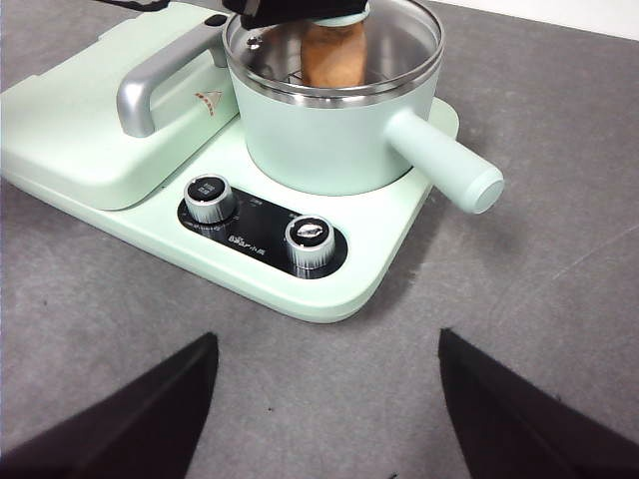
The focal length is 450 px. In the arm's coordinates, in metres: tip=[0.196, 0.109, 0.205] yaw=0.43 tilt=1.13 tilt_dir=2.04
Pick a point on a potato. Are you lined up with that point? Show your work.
Potato: pixel (331, 52)
Spot straight below the gripper: below the picture
Error right in the picture: about -0.002 m
Error up in the picture: about 0.253 m
Picture right, in the arm's axes = (cos(yaw), sin(yaw)) = (cos(0.43), sin(0.43)) = (0.909, 0.417)
Picture up, in the arm's axes = (-sin(yaw), cos(yaw)) = (-0.417, 0.909)
Move = error right * picture right + error up * picture up = -0.002 * (0.909, 0.417) + 0.253 * (-0.417, 0.909) = (-0.107, 0.229) m
Target = tip + move = (0.196, 0.109) + (-0.107, 0.229) = (0.089, 0.338) m
Distance to move = sqrt((-0.107)^2 + 0.229^2) = 0.253 m
Lined up (within 0.02 m)? 0.253 >= 0.02, so no
